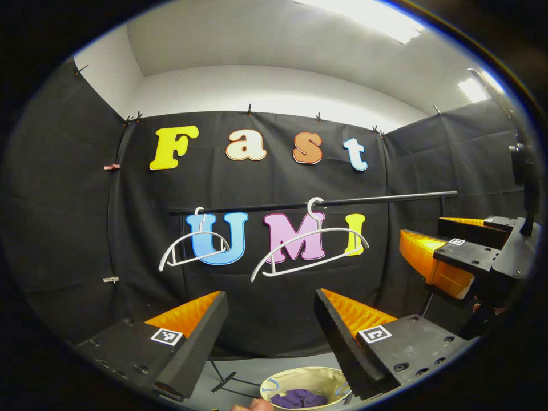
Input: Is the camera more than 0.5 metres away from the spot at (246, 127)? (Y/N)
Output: Y
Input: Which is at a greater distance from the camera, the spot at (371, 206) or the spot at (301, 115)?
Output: Farther: the spot at (301, 115)
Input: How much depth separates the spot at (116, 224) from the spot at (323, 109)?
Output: The gap is 0.662 metres.
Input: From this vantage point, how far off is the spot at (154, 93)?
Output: Close to 1.163 metres.
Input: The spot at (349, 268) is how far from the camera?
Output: The spot at (349, 268) sits about 1.026 metres away.
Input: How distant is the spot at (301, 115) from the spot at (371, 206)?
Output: Close to 0.989 metres.
